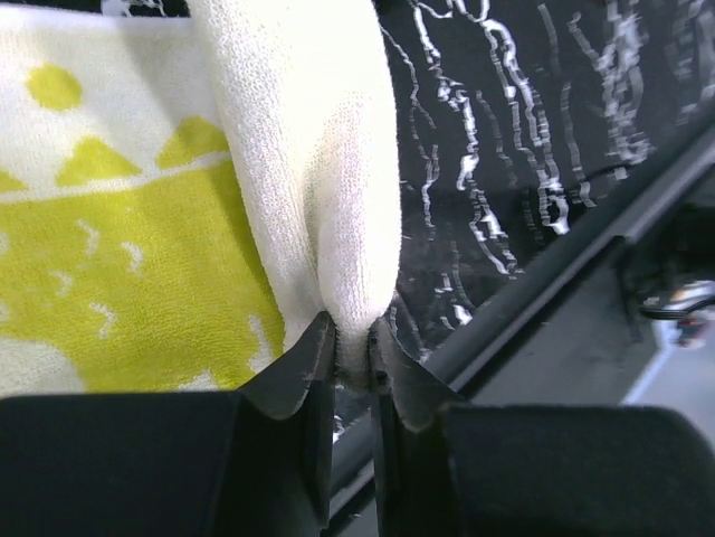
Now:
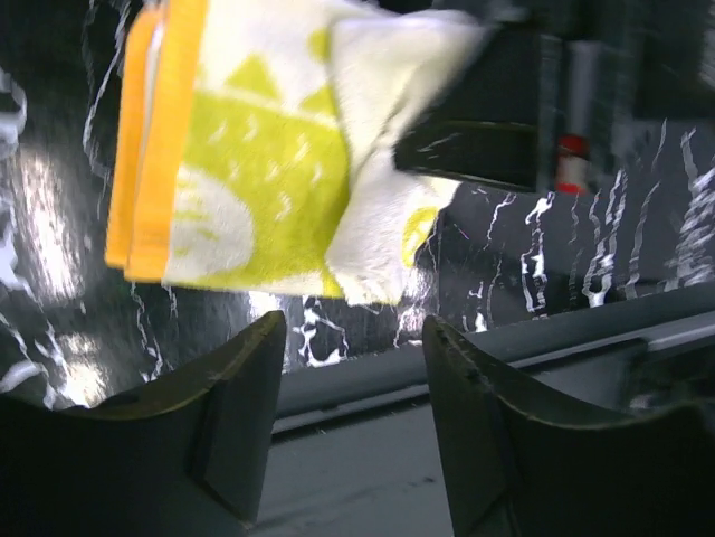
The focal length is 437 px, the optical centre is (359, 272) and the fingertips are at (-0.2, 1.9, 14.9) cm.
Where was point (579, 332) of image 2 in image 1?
[556, 262]
